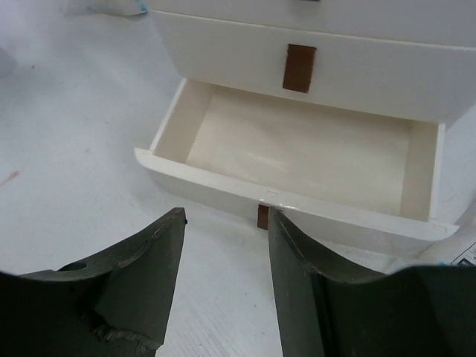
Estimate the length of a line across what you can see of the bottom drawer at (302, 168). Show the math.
Real span ≈ 23.7 cm
Opposite edges: (153, 142), (437, 192)
Apparent span = √((437 - 153)² + (192 - 142)²) = 288 px
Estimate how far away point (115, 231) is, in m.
0.325
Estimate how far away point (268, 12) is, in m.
0.190
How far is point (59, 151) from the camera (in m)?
0.379
